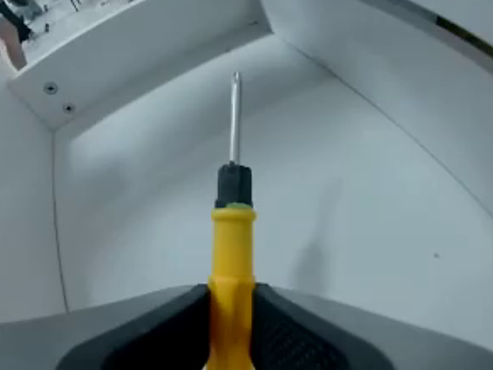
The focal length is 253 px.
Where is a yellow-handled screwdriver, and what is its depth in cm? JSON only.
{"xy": [229, 299], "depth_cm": 10.0}
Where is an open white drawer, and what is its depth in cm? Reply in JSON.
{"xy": [122, 158], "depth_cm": 21.9}
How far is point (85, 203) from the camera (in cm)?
20.1
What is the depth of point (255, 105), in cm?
21.9
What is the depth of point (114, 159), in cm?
22.1
